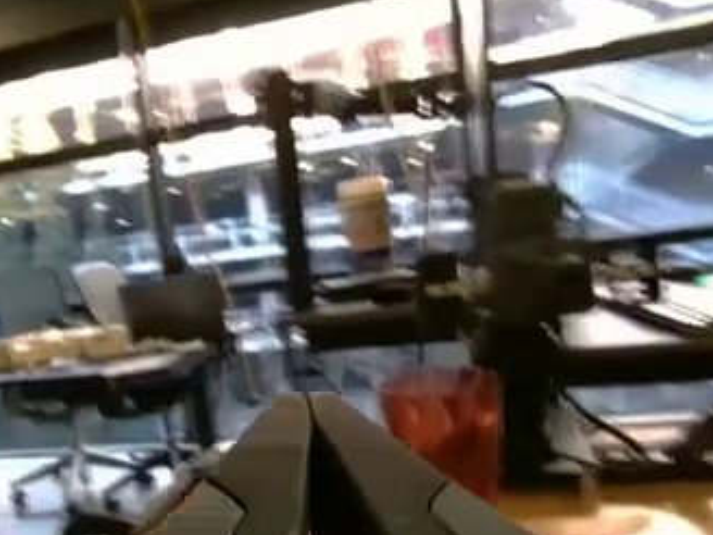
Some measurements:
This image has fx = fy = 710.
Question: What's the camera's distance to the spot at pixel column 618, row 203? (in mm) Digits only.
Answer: 3246

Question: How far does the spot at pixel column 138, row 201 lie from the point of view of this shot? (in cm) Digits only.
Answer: 343.9

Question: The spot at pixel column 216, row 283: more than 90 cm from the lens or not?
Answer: yes

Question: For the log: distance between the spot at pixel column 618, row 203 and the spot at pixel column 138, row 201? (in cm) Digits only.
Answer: 221.4

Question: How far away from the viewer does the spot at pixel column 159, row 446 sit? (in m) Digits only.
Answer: 3.049

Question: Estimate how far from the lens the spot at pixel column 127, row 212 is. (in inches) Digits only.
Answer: 135.7

